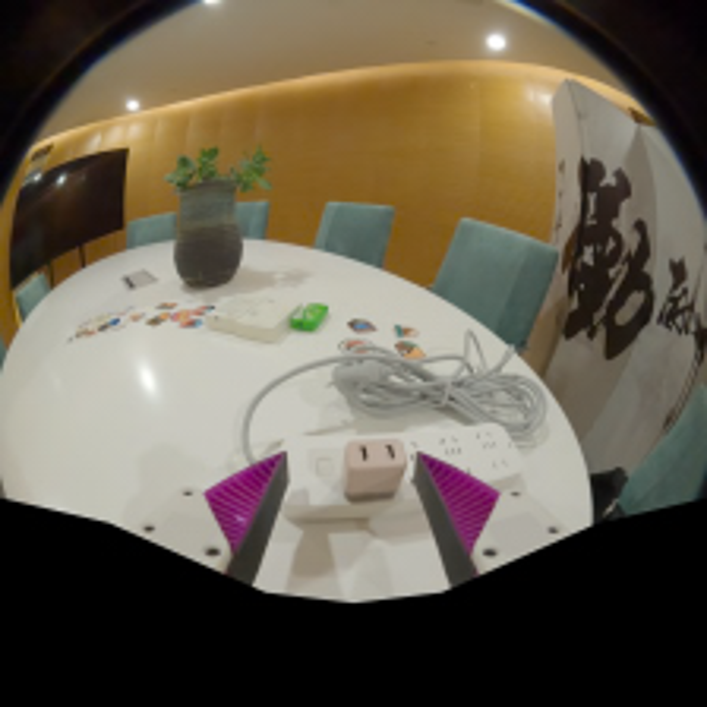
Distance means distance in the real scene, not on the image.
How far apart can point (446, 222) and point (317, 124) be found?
1845mm

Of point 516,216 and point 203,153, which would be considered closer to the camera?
point 203,153

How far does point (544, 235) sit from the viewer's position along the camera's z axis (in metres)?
1.630

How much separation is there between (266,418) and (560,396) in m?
1.206

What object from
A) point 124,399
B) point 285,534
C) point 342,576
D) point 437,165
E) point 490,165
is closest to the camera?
point 342,576

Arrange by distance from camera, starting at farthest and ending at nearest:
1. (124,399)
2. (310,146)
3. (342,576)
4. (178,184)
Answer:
(310,146) → (178,184) → (124,399) → (342,576)

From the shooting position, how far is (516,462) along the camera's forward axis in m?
0.219

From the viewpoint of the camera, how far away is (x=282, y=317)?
45.8cm

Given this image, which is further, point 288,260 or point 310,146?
point 310,146

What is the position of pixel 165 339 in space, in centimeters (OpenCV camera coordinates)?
(-34.2, -2.4, 41.7)

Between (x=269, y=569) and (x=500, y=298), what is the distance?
97.2cm

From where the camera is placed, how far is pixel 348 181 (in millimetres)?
2507

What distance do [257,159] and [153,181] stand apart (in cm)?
331.6

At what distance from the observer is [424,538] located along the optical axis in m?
0.185

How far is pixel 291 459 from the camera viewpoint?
217 millimetres

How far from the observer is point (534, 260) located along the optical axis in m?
0.730

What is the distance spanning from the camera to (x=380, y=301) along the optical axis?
639 mm

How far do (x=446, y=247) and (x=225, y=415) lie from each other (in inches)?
97.10

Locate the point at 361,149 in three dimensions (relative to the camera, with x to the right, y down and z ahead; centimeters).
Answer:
(7.7, -207.9, 227.0)

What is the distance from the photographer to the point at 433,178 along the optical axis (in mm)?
2056

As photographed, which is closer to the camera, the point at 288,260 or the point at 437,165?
the point at 288,260

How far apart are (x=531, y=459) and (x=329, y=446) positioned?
23.4 centimetres

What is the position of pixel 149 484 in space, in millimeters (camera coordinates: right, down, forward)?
(-200, 129, 188)
